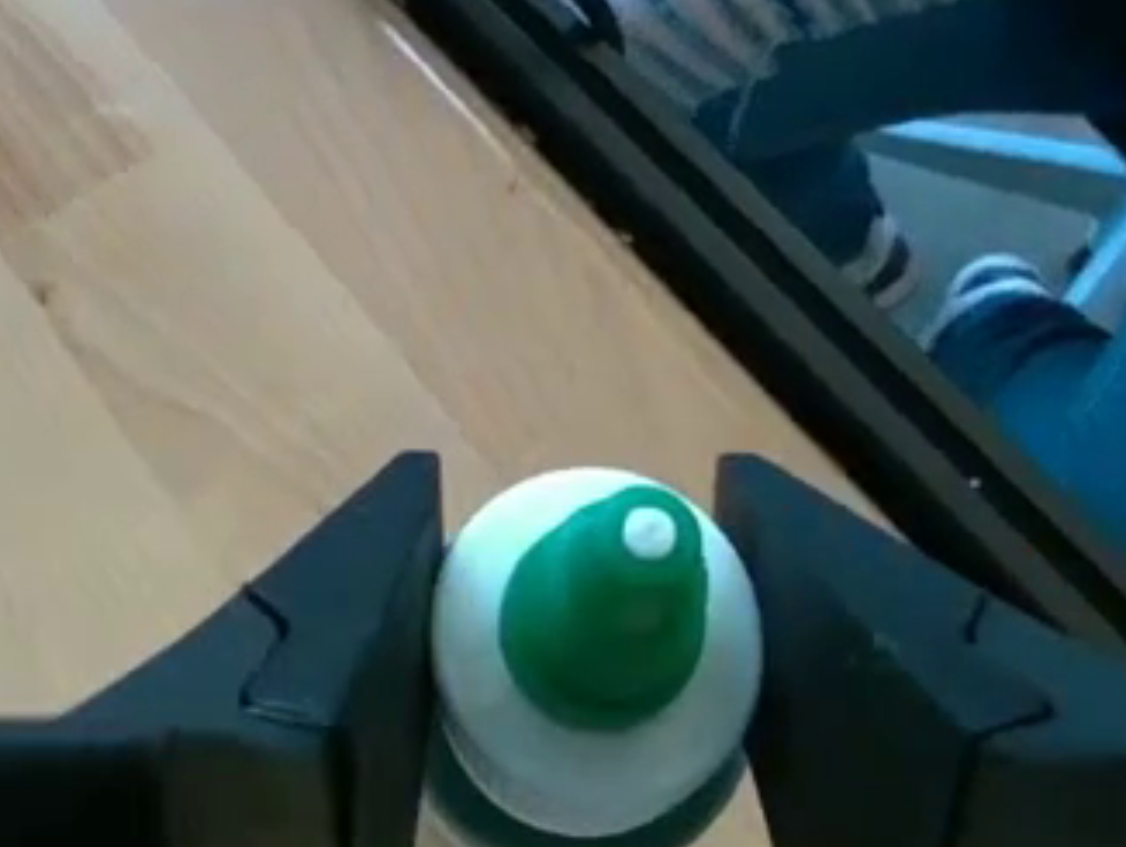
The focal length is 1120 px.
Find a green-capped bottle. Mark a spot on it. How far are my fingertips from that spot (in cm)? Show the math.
Where the fingertips would meet: pixel (573, 504), depth ≈ 11.0 cm
Green-capped bottle: pixel (592, 624), depth ≈ 7.7 cm
Ahead = object depth − fingertip depth = 7.7 − 11.0 = -3.3 cm
Right of the fingertips ≈ -0.2 cm
Down from the fingertips ≈ 0.3 cm
Straight-line distance = √(ahead² + right² + down²) = √((-3.3)² + (-0.2)² + 0.3²) = 3.3 cm
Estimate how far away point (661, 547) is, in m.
0.076
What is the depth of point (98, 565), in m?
0.187
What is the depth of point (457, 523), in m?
0.194
